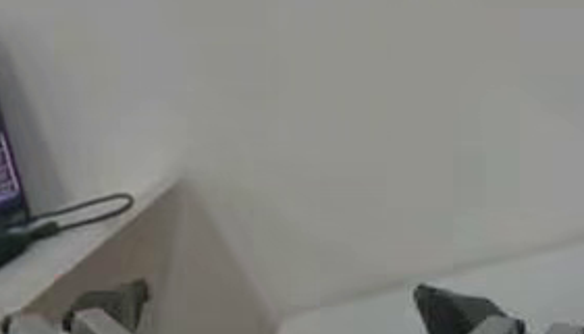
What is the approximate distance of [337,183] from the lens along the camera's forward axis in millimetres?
761

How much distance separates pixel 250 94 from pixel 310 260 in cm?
20.0

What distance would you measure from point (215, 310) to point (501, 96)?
1.349 ft

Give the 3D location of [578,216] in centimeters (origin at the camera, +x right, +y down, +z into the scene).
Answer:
(28.2, 4.8, 69.5)

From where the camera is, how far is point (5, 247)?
60.0 cm

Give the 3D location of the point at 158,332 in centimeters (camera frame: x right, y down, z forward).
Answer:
(-16.6, 20.5, 85.2)

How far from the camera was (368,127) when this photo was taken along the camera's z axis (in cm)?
73.8

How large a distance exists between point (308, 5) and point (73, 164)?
0.360 metres

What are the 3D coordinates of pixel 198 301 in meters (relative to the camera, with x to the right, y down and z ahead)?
(-0.115, 0.163, 0.836)

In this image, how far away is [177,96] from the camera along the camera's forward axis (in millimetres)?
793

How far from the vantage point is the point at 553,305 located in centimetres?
59.0

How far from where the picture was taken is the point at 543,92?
68.4 cm

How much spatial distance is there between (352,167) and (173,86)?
228 mm

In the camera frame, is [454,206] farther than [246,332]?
No

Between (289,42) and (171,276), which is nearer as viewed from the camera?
(289,42)

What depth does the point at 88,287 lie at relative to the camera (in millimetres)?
871

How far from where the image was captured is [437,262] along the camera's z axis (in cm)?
74.2

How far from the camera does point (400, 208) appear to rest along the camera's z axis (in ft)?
2.446

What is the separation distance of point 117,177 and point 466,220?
413 millimetres

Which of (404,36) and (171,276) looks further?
(171,276)

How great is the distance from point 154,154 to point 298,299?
24.0 cm
